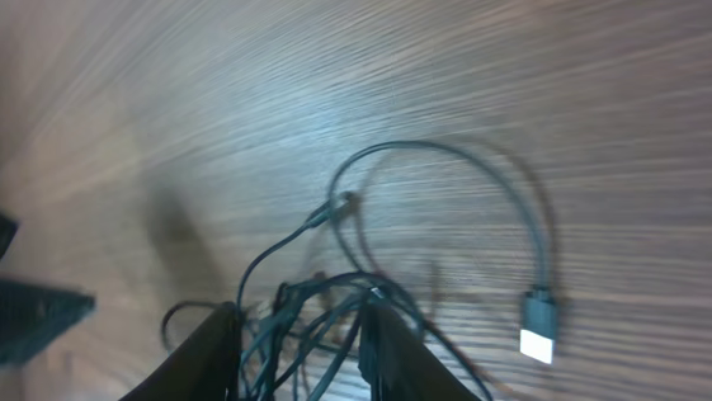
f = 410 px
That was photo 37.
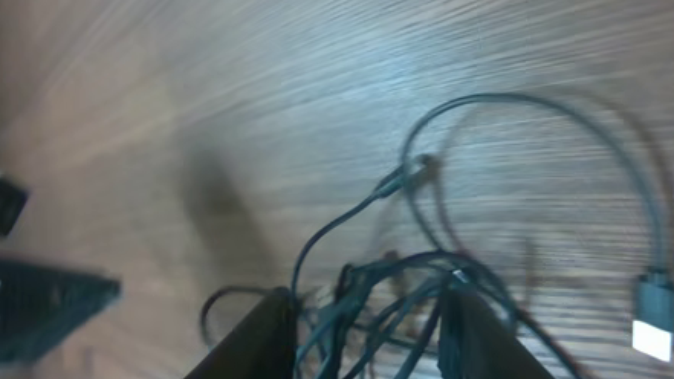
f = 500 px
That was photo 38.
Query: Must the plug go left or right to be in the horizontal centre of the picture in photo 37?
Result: Left
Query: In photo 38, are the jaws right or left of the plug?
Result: Left
